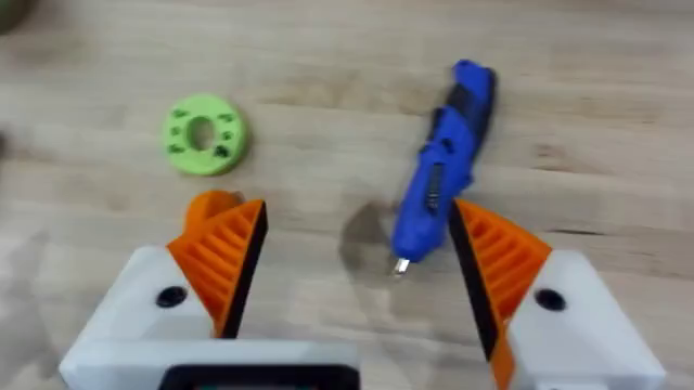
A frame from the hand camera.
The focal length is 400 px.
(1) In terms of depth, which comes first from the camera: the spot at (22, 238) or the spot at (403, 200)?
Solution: The spot at (403, 200)
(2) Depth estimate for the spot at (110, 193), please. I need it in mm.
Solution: 448 millimetres
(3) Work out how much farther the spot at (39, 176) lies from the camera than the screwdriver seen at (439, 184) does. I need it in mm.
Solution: 94 millimetres
